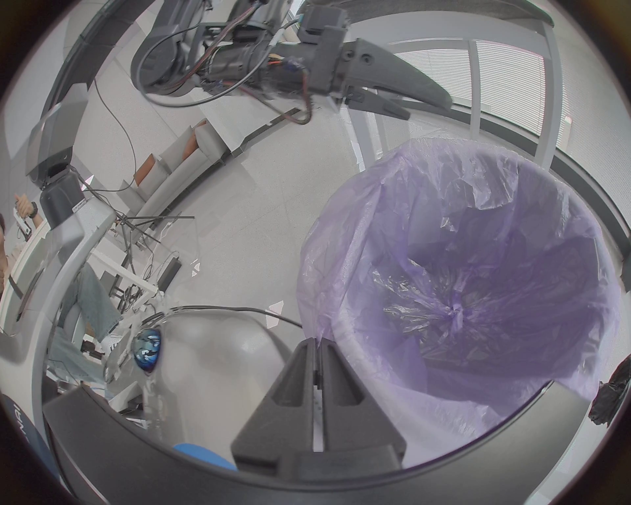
[request] I'm checking: the point at (280,151) further than 66 cm from the camera?
[reply] Yes
[request] What's the depth to the point at (330,186)? A rough figure will do. Reply in plain English.
[reply] The depth of the point at (330,186) is 58 cm.
[request] i need the depth for the point at (244,158)
A rough figure will do. Reply in plain English.
[reply] Seen from the camera, the point at (244,158) lies at a depth of 151 cm.
[request] What's the z-distance of the point at (233,157) from the camera? A rough figure will do. Reply in plain English.
[reply] The range from the camera to the point at (233,157) is 185 cm.
[request] Depth to the point at (278,156), please. A rough figure will do. Reply in plain English.
[reply] The range from the camera to the point at (278,156) is 106 cm.
